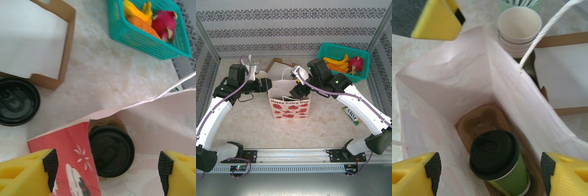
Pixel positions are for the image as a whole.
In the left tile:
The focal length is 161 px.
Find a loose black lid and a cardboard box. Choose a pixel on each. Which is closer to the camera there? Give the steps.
Loose black lid: at (12, 101), depth ≈ 29.8 cm
Cardboard box: at (64, 46), depth ≈ 40.7 cm
Depths: 29.8 < 40.7
Answer: loose black lid
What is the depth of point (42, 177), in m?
0.075
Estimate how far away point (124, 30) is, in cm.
46.8
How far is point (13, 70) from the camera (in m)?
0.323
